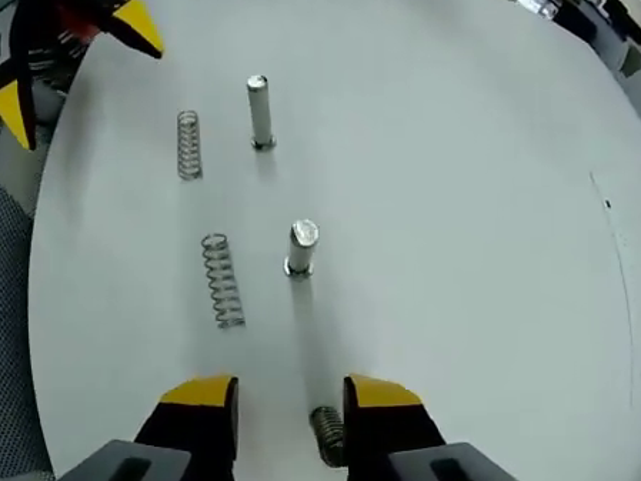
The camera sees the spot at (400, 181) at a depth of 20.4 cm.
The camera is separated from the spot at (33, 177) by 18.1 cm.
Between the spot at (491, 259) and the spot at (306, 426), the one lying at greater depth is the spot at (491, 259).
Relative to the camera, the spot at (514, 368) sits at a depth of 16.9 cm.
